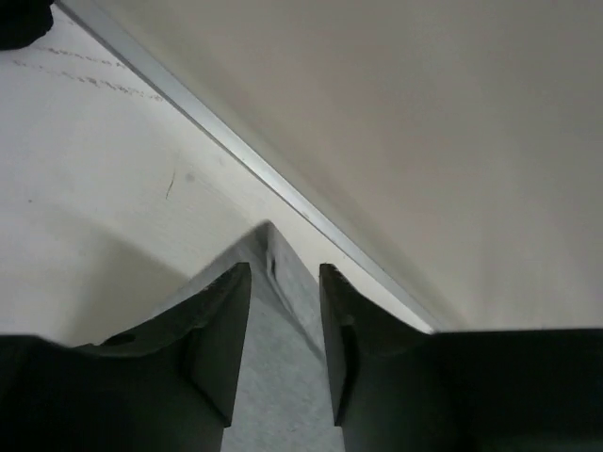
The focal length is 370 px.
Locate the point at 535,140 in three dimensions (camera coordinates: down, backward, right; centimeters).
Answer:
(-6.6, -26.4, 17.5)

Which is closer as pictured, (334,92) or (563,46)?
(563,46)

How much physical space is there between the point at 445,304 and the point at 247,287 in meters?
0.478

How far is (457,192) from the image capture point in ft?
1.111

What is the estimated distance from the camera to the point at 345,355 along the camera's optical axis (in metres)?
0.078

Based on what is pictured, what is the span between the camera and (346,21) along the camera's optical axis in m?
0.239

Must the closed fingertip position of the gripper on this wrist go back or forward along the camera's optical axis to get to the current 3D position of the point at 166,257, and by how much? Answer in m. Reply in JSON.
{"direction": "forward", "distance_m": 0.145}

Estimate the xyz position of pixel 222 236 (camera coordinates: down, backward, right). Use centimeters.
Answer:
(0.5, -33.3, -6.5)

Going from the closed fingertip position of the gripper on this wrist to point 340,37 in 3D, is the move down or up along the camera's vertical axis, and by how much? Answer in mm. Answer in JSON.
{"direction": "up", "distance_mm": 150}

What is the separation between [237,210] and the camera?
34.8cm

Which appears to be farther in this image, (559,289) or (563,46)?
(559,289)

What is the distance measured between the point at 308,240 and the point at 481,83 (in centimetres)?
22.6

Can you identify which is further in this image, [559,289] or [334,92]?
[559,289]

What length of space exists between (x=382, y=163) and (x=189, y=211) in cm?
17.9

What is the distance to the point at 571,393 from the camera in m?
0.030

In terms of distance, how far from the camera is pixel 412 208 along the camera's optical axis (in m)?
0.383

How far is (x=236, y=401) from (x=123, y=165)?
0.712 ft

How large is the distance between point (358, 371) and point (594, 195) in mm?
323

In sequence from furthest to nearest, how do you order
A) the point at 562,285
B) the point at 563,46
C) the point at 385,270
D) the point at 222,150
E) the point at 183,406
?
the point at 385,270 > the point at 562,285 > the point at 222,150 > the point at 563,46 > the point at 183,406

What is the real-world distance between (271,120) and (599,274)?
362mm

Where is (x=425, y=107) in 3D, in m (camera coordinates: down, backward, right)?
(-0.093, -0.274, 0.098)

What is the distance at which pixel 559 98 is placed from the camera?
23.3 cm

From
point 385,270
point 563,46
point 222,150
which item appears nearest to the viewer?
point 563,46

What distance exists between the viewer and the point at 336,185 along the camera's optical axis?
0.392 m

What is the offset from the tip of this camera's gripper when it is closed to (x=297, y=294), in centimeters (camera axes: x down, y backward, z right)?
(4.8, -22.8, 0.8)

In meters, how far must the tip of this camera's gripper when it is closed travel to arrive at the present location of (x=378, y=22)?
0.181

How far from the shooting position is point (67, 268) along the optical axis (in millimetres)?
246
